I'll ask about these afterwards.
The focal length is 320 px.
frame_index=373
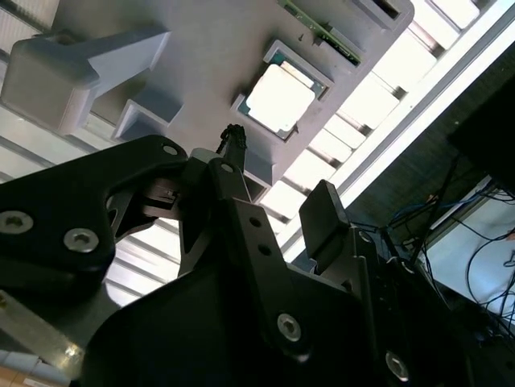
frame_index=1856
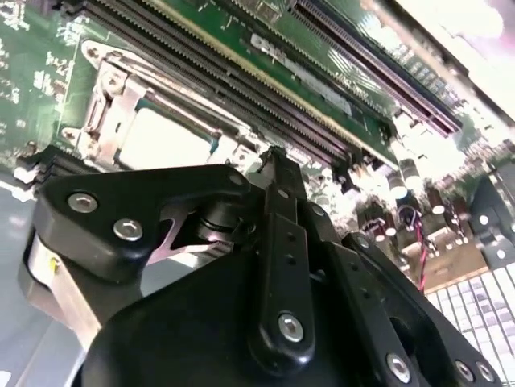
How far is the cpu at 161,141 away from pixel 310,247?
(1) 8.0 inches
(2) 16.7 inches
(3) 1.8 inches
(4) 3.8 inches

4

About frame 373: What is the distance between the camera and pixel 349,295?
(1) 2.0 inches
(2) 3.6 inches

2

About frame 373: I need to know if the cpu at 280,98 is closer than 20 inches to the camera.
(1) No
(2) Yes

2

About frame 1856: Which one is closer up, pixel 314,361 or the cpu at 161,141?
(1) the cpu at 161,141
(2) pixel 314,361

2

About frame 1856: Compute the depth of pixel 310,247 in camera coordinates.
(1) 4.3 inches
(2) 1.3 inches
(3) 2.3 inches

1

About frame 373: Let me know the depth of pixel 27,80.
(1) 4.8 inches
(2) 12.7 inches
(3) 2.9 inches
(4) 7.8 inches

1

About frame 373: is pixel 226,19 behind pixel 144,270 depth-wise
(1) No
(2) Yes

1

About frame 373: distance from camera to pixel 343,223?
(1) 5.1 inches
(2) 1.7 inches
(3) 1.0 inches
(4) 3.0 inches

1

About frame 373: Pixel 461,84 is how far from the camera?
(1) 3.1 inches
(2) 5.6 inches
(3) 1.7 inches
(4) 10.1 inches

4

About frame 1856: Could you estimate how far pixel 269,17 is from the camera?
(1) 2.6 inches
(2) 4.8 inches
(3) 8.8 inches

2

